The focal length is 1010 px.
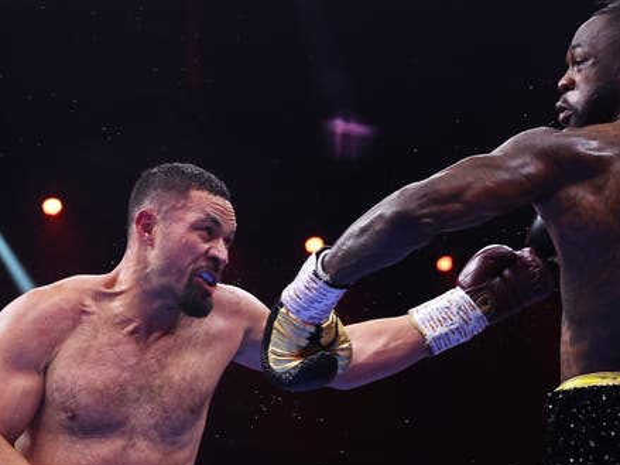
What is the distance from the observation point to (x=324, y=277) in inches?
68.7

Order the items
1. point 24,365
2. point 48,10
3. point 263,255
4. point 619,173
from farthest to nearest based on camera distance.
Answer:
point 263,255
point 48,10
point 24,365
point 619,173

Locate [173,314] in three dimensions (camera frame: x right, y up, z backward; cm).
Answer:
(-40, -24, -299)

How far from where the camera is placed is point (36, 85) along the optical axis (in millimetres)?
6067

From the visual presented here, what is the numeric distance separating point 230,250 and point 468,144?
1.81 m

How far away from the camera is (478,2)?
18.1ft

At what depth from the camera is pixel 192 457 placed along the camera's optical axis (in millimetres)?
2816

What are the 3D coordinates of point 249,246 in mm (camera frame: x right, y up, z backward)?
(-424, -99, -7136)

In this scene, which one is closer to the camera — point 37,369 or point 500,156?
point 500,156

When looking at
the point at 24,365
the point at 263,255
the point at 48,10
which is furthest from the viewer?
the point at 263,255

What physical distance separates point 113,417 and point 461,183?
146 centimetres

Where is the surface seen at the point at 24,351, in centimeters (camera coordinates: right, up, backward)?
(-76, -32, -273)

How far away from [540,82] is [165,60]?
2.21 m

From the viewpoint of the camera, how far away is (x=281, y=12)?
576 cm

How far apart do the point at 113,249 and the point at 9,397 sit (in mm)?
4126

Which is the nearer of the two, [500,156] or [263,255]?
[500,156]

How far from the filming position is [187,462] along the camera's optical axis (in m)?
2.78

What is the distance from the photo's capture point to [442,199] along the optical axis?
1624 mm

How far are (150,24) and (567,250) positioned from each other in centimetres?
452

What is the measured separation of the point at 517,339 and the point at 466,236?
876 mm

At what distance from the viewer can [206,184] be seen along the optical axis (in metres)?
3.17

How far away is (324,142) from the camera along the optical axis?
6.76 m

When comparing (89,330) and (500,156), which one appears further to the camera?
(89,330)
